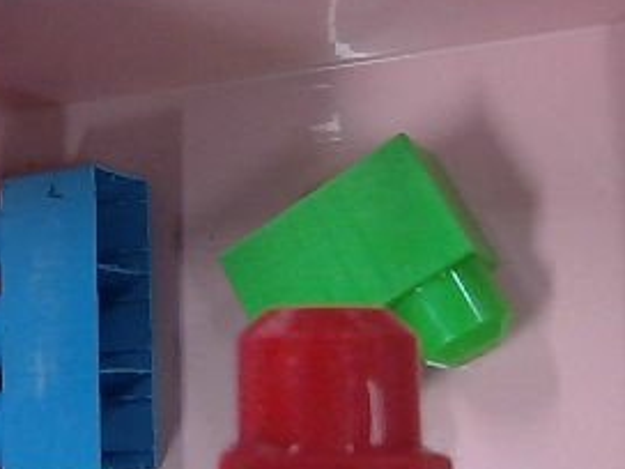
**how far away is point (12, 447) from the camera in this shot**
32.1 cm.

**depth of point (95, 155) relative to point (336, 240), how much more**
The gap is 6.8 cm.

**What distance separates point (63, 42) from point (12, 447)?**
Estimated: 12.3 cm.

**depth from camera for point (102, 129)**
Its depth is about 36.4 cm.

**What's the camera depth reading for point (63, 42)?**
31.1 cm from the camera.

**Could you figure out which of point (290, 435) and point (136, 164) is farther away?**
It's point (136, 164).

